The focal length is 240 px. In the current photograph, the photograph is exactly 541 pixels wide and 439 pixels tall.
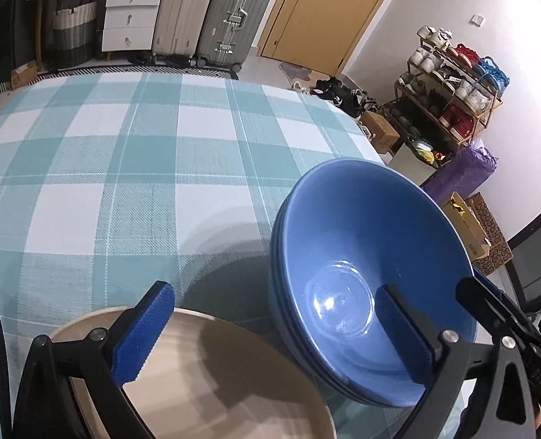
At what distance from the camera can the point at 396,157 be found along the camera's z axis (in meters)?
1.455

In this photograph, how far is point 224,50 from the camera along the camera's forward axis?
1435 mm

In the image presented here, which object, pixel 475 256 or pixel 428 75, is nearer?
pixel 475 256

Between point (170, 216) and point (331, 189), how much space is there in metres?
0.156

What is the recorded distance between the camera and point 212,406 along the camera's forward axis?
13.8 cm

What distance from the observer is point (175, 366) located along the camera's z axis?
5.76 inches

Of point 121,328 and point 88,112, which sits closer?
point 121,328

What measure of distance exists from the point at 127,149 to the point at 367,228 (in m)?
0.285

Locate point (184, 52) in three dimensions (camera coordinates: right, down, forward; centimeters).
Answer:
(-63.0, -121.4, 135.5)

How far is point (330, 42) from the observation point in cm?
213.7

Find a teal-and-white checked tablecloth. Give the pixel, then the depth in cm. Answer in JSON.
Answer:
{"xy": [123, 156], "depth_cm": 24.5}

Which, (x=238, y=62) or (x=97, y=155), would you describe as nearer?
(x=97, y=155)

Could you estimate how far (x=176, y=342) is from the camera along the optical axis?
0.153m

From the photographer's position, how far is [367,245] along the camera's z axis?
0.654ft

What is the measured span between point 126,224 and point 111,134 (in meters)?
0.149

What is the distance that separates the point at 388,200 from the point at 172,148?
10.03 inches

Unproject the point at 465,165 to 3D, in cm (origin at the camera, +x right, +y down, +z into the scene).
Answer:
(135.9, -36.9, 123.0)

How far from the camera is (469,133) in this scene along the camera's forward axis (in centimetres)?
131.4
